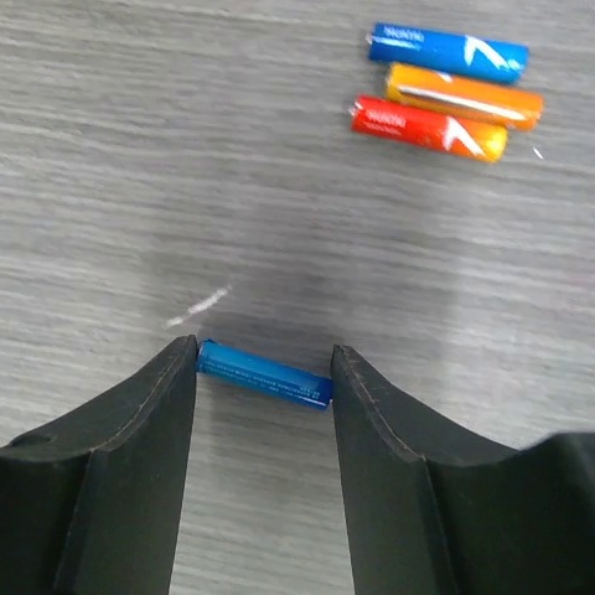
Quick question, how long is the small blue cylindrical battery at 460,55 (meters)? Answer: About 0.044 m
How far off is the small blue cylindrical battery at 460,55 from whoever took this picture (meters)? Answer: About 0.133 m
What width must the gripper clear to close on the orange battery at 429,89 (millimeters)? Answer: About 10 mm
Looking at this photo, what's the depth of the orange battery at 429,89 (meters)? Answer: About 0.134 m
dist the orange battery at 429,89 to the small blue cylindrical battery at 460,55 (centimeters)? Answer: About 1.2 cm
